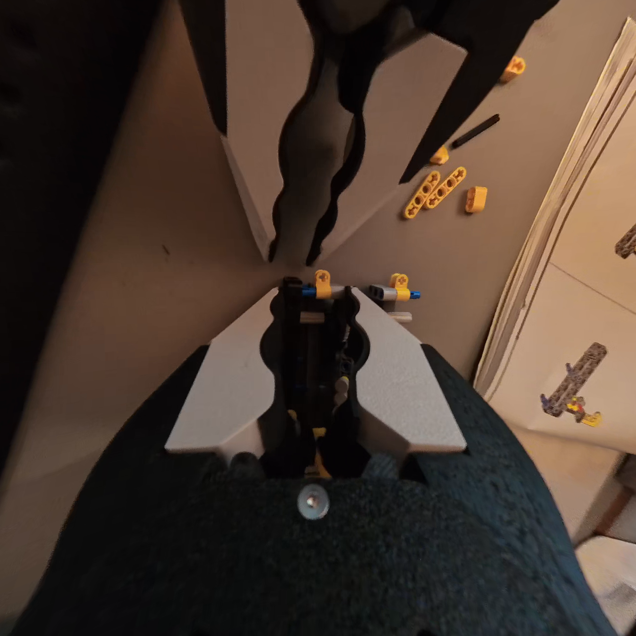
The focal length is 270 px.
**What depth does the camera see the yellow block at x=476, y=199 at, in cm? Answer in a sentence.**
The distance from the camera to the yellow block at x=476, y=199 is 16.6 centimetres.

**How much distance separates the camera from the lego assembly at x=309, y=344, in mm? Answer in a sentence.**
The distance between the lens and the lego assembly at x=309, y=344 is 161 millimetres.

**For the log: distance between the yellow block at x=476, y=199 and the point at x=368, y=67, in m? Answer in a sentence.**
The distance of the yellow block at x=476, y=199 from the point at x=368, y=67 is about 0.118 metres.

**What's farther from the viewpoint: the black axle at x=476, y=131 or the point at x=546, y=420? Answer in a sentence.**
In this photo, of the black axle at x=476, y=131 and the point at x=546, y=420, the more distant one is the point at x=546, y=420.

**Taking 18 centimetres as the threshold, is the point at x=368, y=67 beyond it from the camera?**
nope

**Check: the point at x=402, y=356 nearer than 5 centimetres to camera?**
nope

